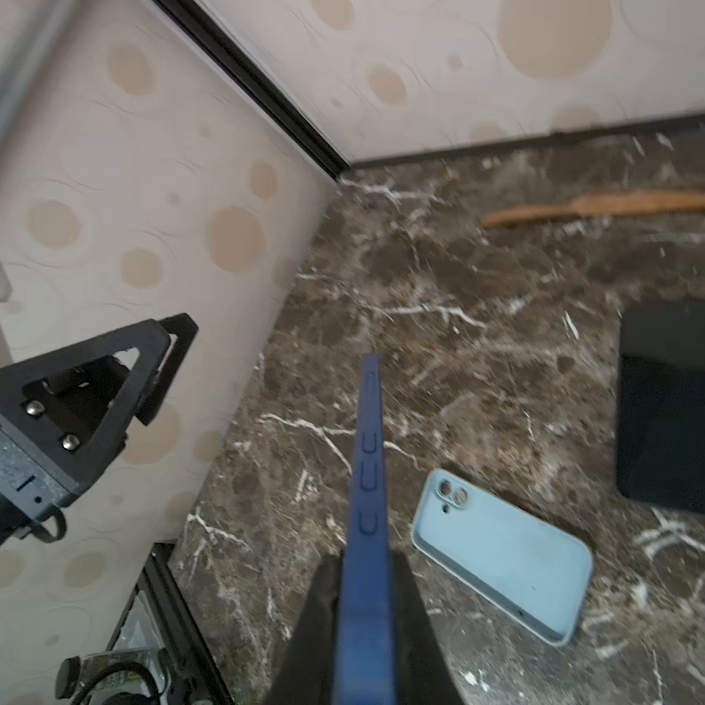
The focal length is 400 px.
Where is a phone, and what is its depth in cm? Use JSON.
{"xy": [680, 417], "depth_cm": 28.6}
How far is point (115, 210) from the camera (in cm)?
56.1
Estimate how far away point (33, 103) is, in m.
0.480
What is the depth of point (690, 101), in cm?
37.5
